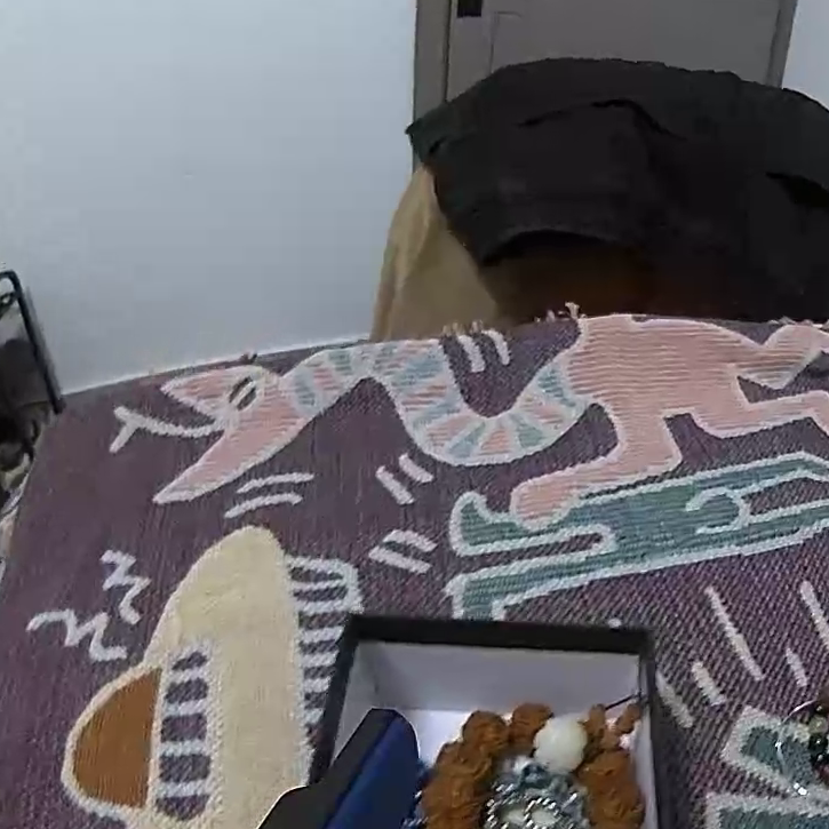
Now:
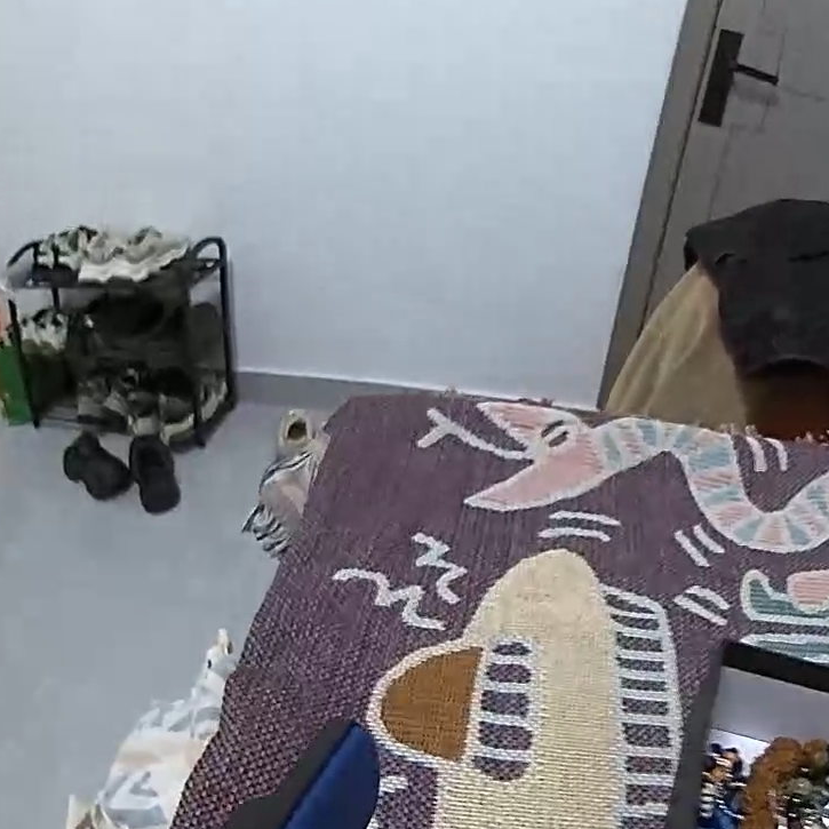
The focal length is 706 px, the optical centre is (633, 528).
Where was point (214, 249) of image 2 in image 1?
[6, 284]
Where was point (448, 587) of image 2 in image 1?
[131, 605]
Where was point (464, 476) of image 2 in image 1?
[154, 470]
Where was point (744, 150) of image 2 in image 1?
[511, 35]
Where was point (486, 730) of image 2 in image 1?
[167, 764]
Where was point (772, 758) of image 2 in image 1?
[464, 743]
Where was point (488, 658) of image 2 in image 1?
[167, 678]
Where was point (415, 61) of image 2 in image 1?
[157, 35]
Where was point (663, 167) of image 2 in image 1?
[430, 71]
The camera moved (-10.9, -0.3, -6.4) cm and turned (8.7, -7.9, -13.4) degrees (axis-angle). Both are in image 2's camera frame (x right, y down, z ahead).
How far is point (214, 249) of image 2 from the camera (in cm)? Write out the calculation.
Same point in image 1: (6, 284)
Lens distortion: too large to triangulate
Depth by eye ≈ 141.6 cm
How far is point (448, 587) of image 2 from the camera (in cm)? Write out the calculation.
Same point in image 1: (131, 605)
Lens distortion: too large to triangulate
Depth by eye ≈ 36.1 cm
